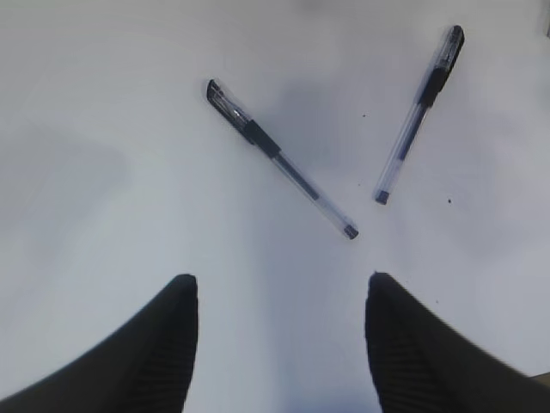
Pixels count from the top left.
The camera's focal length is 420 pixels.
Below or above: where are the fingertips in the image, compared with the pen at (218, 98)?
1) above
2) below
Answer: 2)
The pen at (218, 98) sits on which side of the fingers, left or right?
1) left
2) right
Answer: 1)
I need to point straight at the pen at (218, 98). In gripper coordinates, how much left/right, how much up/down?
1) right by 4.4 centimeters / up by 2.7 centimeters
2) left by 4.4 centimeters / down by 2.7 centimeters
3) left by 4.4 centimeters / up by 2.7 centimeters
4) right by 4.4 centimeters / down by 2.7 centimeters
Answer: 3)
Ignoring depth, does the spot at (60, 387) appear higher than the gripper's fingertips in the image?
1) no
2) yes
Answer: 1)
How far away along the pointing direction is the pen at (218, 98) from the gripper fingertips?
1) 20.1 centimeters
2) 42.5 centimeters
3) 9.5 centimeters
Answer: 1)
